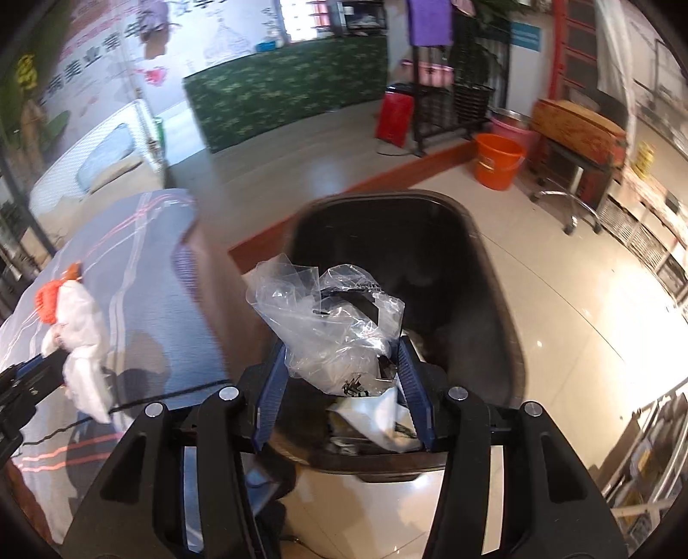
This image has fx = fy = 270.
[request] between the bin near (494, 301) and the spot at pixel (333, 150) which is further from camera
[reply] The spot at pixel (333, 150) is farther.
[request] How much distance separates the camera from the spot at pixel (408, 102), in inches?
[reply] 47.0 inches, roughly.
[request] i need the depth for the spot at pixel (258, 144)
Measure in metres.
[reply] It's roughly 1.755 metres from the lens.
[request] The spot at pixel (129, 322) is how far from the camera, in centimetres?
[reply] Close to 16.8 centimetres.
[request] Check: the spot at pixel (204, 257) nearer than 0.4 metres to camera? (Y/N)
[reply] Y
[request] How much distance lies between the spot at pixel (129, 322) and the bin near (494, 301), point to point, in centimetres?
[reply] The distance is about 30.6 centimetres.
